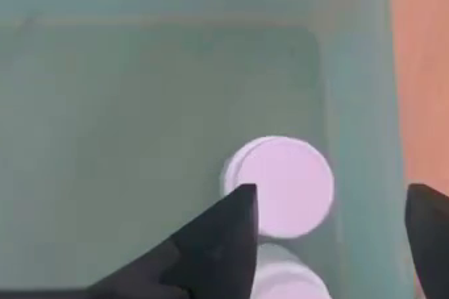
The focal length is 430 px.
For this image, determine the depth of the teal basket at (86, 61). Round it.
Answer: 21 cm.
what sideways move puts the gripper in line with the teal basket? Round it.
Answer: Left by 11 cm.
